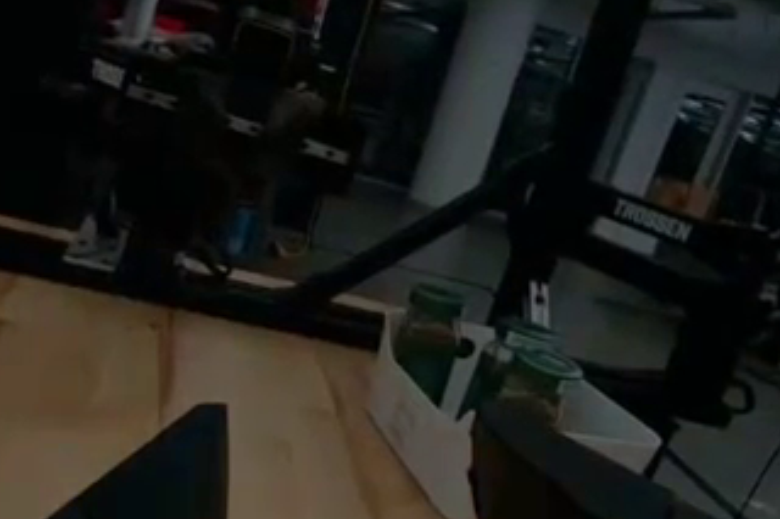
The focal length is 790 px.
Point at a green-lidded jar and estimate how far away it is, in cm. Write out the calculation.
Pixel: (427, 332)
Edges: (397, 330), (457, 351)
Span in the image = √((457 - 397)² + (351 - 330)²) = 64 px
Real span ≈ 4.7 cm
Depth = focal length · real span / span in the image = 790 · 4.7 / 64 = 58.0 cm
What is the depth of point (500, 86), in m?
4.875
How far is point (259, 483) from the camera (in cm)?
46.2
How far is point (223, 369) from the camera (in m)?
0.602
